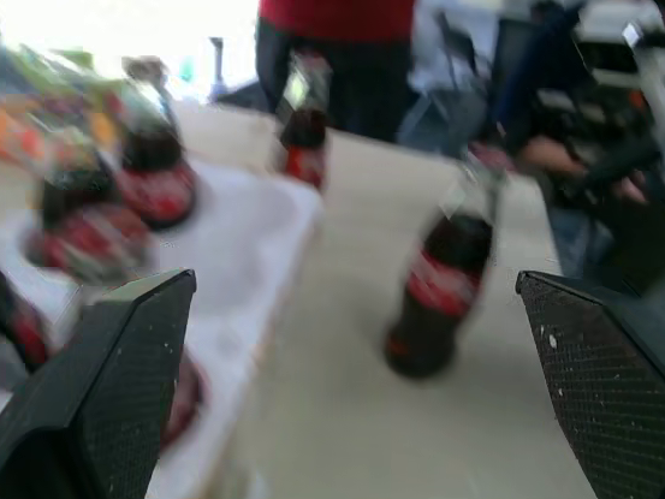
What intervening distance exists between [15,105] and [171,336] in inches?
20.93

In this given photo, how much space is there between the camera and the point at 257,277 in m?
0.277

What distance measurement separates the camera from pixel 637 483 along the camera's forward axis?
2.65 inches

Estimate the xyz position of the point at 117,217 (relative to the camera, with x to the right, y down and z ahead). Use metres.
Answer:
(-0.121, -0.018, 0.262)

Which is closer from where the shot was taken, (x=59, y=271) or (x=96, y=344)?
(x=96, y=344)

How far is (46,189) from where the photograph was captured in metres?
0.237

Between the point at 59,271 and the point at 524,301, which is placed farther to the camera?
the point at 59,271

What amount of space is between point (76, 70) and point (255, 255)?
1.414 ft

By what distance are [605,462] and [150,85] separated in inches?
11.92

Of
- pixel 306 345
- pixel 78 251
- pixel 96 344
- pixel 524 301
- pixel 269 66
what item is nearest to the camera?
pixel 96 344

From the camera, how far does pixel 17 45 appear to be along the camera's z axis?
1.793 feet

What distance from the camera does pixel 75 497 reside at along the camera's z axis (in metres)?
0.058

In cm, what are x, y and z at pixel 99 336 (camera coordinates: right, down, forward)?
(-3.4, 1.2, 6.7)

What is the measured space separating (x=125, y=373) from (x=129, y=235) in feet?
0.725

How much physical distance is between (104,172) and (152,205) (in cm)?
6.3

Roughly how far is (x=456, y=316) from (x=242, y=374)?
0.163m

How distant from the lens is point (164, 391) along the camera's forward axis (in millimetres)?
81

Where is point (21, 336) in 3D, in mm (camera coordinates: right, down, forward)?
(-136, 38, 200)

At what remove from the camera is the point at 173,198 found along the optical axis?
12.80 inches

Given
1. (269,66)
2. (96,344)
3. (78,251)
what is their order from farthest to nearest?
(269,66)
(78,251)
(96,344)

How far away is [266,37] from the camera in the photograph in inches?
39.84

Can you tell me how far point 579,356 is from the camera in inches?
3.24

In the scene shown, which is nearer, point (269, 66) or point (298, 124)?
point (298, 124)
